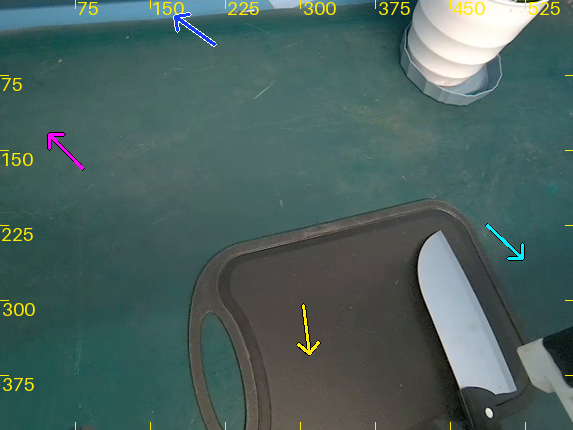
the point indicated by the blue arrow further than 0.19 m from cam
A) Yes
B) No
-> A
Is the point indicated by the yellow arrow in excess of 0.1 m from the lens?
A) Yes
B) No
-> A
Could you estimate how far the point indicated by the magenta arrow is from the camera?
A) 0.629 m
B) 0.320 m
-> B
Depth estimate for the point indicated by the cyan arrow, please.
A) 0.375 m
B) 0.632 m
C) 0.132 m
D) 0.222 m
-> A
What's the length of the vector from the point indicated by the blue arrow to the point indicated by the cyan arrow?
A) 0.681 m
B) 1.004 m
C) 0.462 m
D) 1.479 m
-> C
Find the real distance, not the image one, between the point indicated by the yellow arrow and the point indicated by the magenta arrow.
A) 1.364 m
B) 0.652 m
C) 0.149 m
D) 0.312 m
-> D
